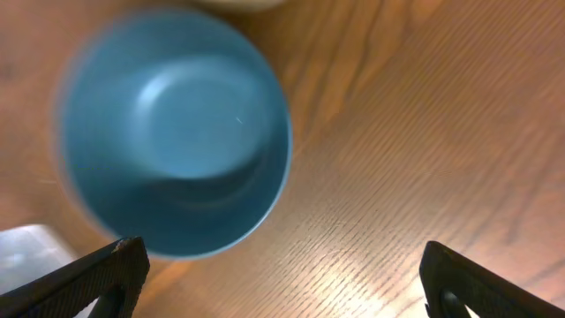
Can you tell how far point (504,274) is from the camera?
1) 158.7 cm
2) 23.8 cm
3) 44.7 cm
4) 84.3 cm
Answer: 2)
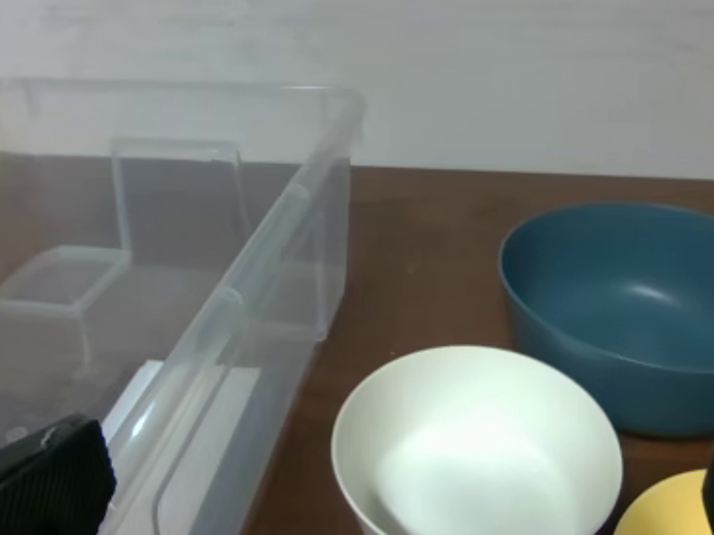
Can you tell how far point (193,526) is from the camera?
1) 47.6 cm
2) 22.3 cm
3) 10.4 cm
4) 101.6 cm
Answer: 2)
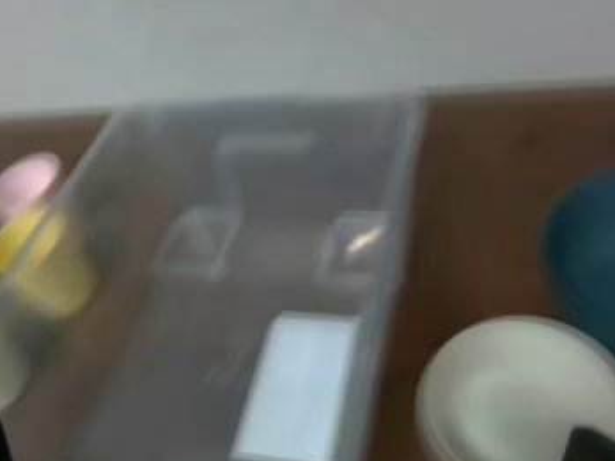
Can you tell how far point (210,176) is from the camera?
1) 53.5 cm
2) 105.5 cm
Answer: 1)
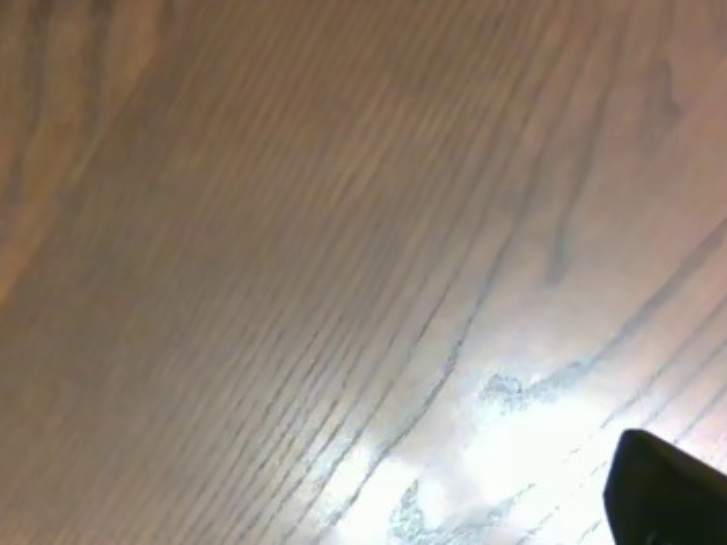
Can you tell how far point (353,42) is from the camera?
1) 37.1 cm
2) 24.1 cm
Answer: 2)
